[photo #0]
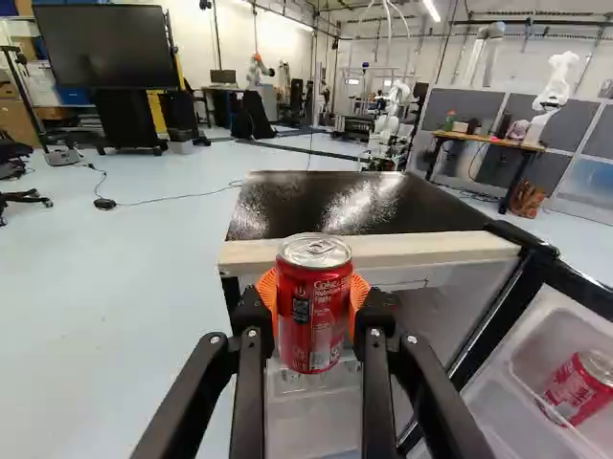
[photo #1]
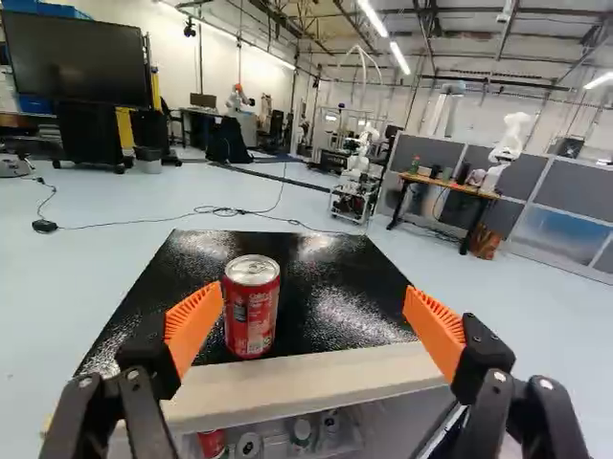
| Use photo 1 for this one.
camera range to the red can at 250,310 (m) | 0.27 |
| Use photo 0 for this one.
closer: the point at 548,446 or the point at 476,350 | point at 548,446 |
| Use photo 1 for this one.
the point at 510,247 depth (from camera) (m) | 2.94 |
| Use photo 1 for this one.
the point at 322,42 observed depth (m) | 7.30 |
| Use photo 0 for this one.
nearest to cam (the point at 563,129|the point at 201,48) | point at 563,129 |
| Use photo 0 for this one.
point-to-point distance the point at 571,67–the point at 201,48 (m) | 7.11 |
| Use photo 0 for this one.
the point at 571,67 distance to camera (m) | 1.91 |
